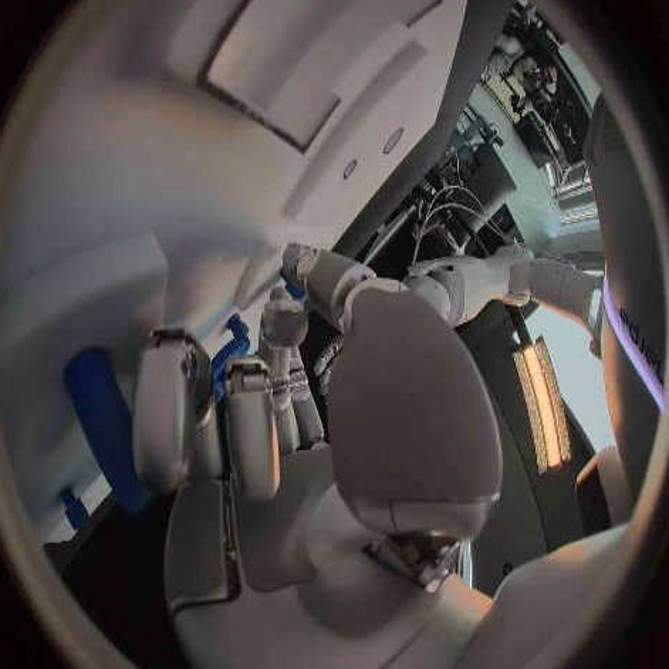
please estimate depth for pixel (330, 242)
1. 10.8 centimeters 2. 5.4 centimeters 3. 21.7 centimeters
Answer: 3. 21.7 centimeters
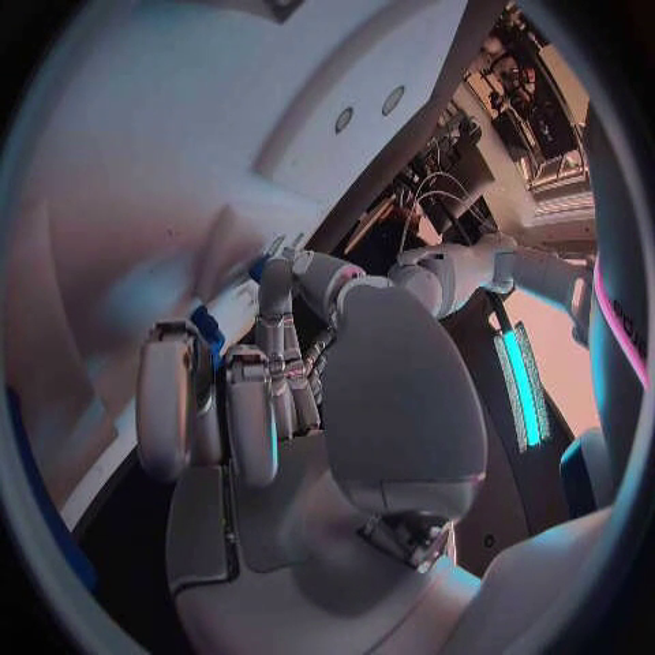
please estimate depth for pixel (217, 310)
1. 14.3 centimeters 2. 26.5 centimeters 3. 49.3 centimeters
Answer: 1. 14.3 centimeters
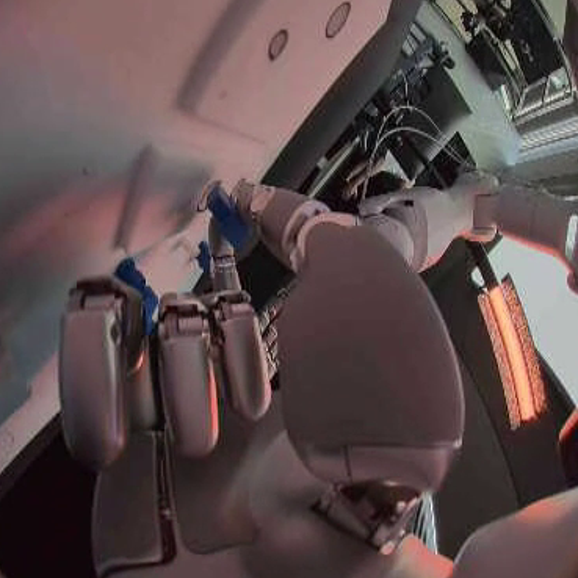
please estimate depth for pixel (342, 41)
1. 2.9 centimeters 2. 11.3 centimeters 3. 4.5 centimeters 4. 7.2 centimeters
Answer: 2. 11.3 centimeters
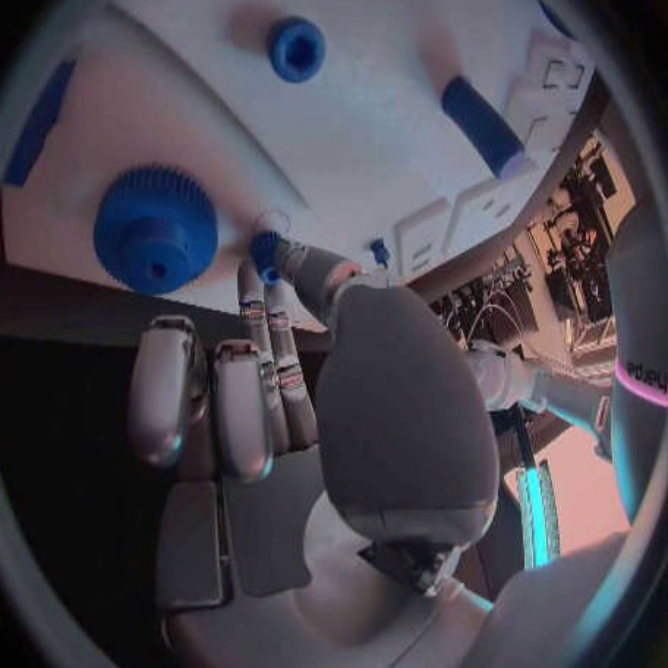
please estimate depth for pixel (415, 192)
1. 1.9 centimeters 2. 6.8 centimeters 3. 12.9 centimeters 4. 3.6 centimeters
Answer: 3. 12.9 centimeters
